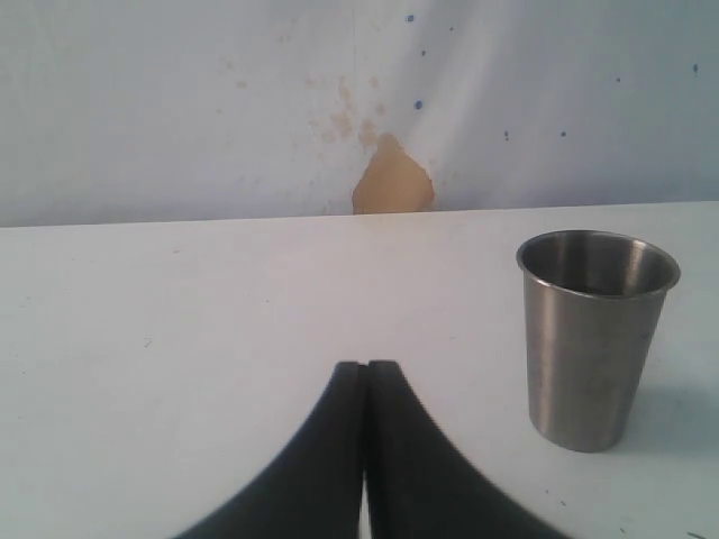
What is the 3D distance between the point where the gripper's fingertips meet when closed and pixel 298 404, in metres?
0.307

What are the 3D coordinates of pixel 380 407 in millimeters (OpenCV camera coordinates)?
(4, 28, 94)

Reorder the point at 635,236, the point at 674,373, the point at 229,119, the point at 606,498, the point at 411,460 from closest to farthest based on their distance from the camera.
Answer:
the point at 411,460, the point at 606,498, the point at 674,373, the point at 635,236, the point at 229,119

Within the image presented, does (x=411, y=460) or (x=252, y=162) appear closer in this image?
(x=411, y=460)

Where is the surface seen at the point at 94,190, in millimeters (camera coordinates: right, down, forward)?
(-368, -76, 780)

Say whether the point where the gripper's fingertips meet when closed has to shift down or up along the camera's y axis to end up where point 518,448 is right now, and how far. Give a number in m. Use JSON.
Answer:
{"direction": "down", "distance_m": 0.101}

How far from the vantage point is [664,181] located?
0.753 meters

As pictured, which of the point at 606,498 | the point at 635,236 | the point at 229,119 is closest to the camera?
the point at 606,498

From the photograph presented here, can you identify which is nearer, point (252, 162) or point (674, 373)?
point (674, 373)

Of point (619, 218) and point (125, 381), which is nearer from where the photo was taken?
point (125, 381)

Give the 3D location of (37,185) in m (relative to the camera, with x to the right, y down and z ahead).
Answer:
(-0.447, -0.082, 0.780)

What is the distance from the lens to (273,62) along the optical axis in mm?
699

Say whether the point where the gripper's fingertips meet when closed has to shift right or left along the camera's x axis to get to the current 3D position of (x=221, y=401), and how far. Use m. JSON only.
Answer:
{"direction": "left", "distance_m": 0.105}

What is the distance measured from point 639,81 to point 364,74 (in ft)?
1.128

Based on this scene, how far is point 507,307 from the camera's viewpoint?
51.9 cm

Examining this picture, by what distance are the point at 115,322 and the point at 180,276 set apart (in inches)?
3.82

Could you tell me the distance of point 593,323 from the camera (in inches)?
11.98

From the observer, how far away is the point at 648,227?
66.4cm

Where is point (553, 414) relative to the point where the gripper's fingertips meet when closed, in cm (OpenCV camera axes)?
(12.2, 7.6, 23.5)

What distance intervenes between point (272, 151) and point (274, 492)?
0.705 m

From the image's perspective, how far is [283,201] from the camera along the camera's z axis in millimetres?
779

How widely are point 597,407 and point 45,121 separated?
736 mm

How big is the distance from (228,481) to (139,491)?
0.055 m

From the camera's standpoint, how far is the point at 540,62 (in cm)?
69.1

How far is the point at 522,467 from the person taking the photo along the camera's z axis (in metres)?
0.349

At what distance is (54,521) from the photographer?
0.331 meters

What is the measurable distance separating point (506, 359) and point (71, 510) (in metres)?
0.320
